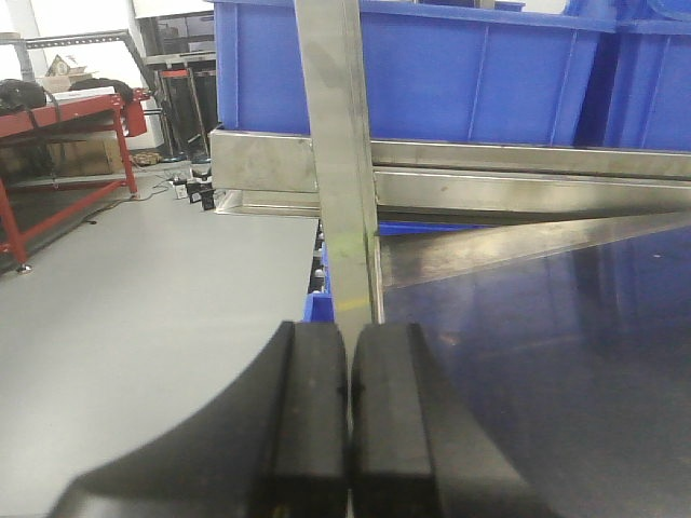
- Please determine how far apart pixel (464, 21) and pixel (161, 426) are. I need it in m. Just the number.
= 1.25
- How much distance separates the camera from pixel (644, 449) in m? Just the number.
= 0.29
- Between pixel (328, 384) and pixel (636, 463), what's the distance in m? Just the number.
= 0.26
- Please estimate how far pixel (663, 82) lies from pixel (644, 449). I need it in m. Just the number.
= 0.51
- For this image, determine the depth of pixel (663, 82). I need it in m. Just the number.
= 0.64
